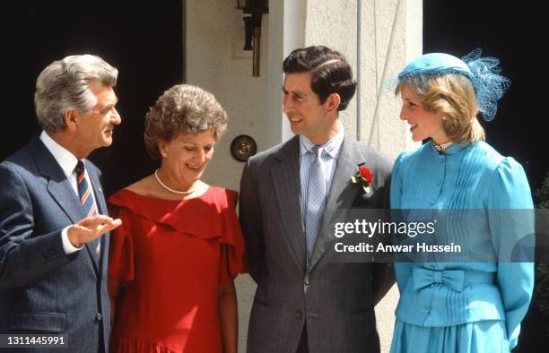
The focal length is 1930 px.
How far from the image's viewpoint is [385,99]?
30.7 feet

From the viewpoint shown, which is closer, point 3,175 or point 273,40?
point 3,175

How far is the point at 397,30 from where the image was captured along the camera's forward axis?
937 centimetres

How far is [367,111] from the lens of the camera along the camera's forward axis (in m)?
9.33

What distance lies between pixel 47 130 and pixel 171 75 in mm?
6467

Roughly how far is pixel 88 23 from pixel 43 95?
685cm

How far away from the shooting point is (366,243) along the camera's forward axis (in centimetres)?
762

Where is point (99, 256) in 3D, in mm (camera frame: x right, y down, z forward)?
(-606, 278, 6668)

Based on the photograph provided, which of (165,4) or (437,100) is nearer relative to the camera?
(437,100)

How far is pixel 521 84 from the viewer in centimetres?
1319

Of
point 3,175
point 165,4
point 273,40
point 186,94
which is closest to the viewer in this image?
point 3,175

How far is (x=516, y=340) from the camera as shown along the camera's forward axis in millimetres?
6887

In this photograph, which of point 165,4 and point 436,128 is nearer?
point 436,128

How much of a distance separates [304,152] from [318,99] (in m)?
0.23

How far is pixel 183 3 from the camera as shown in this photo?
488 inches

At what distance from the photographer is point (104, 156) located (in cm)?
1332

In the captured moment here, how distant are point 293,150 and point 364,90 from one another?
173 cm

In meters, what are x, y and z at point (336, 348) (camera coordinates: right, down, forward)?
(0.24, 0.65, 7.29)

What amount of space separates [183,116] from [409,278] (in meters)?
1.05

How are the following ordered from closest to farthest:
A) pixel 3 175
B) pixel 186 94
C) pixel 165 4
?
pixel 3 175, pixel 186 94, pixel 165 4

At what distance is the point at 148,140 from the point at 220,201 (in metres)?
0.42

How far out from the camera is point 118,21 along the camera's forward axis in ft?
43.5

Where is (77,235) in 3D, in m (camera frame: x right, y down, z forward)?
(-0.62, 0.18, 6.05)
